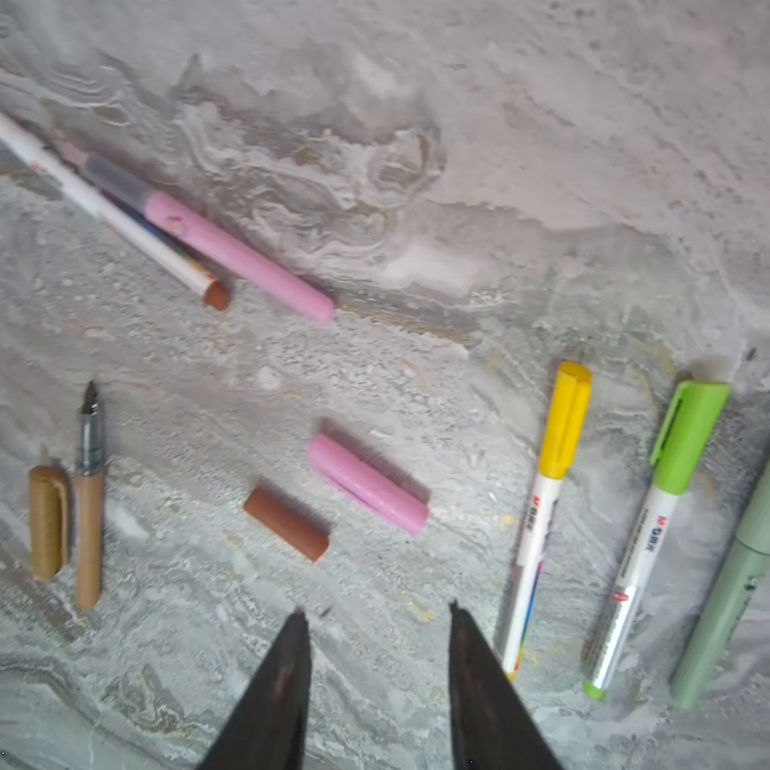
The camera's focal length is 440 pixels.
### Would shoving the uncapped pink pen at (233,256) leftward bring it closer to the middle of the picture?
A. yes
B. no
B. no

### In the camera's image, would moving the uncapped pink pen at (233,256) straight to the left head it toward the uncapped tan pen at (90,532)?
A. yes
B. no
A. yes

